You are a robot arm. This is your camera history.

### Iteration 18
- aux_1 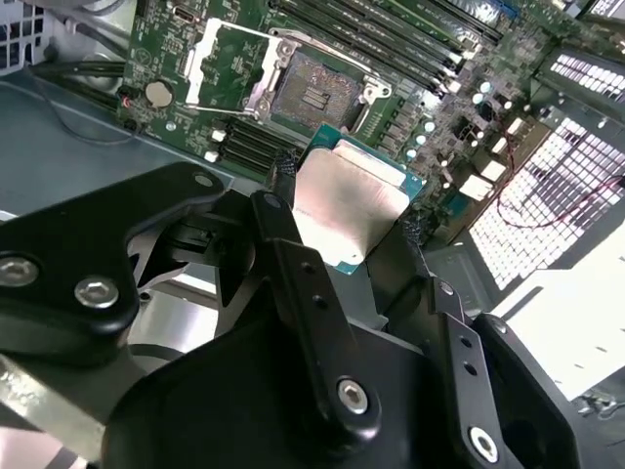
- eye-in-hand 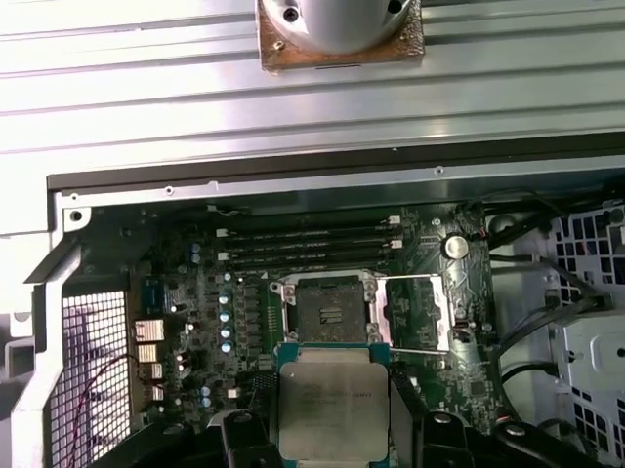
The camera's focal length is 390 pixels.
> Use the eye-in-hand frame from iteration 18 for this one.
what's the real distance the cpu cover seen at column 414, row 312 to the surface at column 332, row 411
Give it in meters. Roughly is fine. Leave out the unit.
0.20
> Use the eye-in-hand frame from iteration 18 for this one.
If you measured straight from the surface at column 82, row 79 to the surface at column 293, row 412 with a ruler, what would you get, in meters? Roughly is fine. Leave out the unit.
0.39

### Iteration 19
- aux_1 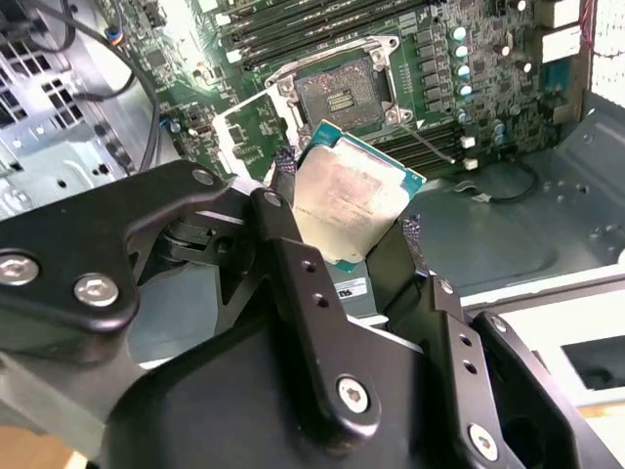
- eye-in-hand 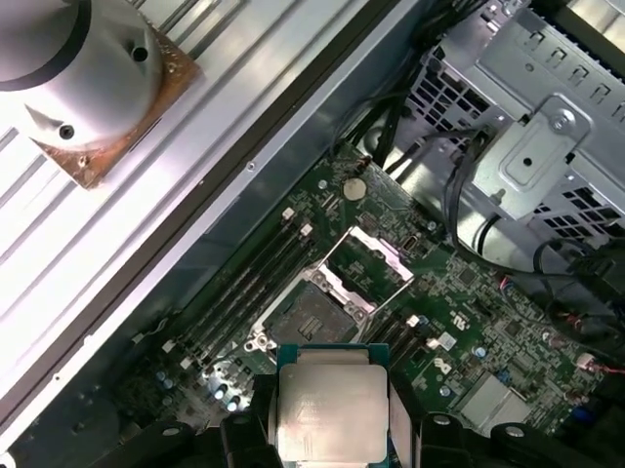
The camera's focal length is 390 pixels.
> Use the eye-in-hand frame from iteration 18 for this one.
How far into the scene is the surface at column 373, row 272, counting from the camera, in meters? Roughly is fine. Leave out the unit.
0.34

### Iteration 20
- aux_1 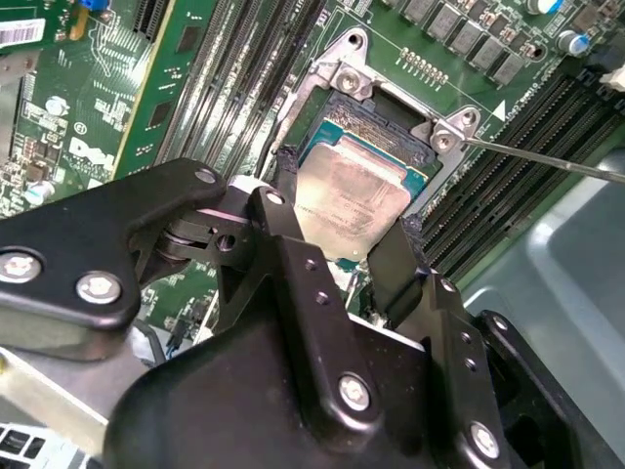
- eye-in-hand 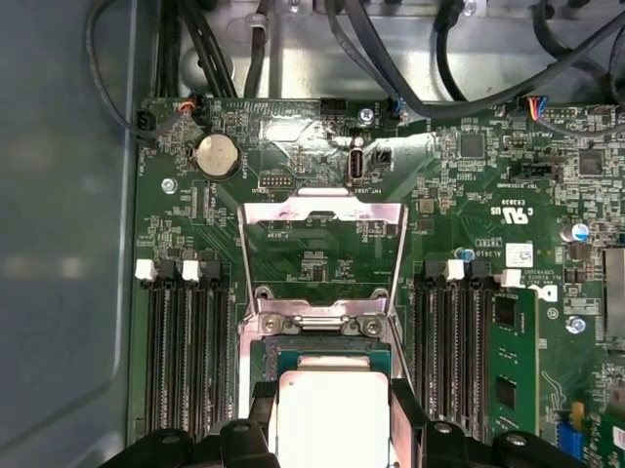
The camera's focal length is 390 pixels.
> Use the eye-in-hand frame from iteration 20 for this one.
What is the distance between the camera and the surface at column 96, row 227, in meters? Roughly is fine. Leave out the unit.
0.16
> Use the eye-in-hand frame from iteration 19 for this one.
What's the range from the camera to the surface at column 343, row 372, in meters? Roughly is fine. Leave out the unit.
0.15
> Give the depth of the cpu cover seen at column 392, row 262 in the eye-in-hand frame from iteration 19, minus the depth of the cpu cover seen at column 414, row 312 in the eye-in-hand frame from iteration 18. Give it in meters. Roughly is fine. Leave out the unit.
-0.05
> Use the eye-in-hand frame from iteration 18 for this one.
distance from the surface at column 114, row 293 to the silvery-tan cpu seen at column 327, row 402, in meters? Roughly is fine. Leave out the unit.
0.21
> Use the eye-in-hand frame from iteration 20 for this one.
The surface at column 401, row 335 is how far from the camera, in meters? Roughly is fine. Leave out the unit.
0.18
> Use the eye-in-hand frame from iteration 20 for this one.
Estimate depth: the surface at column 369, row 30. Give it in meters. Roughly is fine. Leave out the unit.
0.13
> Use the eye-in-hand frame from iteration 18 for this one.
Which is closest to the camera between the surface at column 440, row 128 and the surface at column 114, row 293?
surface at column 114, row 293
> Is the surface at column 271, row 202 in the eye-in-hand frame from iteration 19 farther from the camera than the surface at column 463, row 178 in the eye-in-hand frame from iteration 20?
yes
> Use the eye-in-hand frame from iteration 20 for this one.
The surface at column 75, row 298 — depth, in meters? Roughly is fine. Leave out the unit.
0.14
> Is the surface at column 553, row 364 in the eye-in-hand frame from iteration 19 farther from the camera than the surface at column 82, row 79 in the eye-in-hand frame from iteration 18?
no
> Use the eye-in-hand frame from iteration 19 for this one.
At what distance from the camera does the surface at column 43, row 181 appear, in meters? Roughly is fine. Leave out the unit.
0.37
